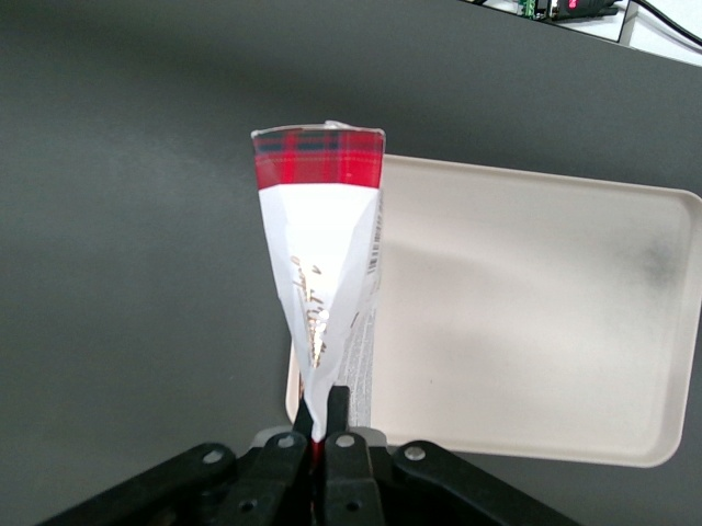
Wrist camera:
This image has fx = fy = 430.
Question: Point to any box.
Answer: column 318, row 253

Question: I want to know how far the can located at column 231, row 319 is from the camera. [cm] No need to be exact. Say it as you would aloud.
Answer: Not in view.

Question: Find the tray and give the pixel.
Answer: column 527, row 307

Question: What depth would a depth sensor at the camera report for the point at column 663, row 471? [cm] No need to be exact. Say it as you would aloud.
Answer: Forty-two centimetres.

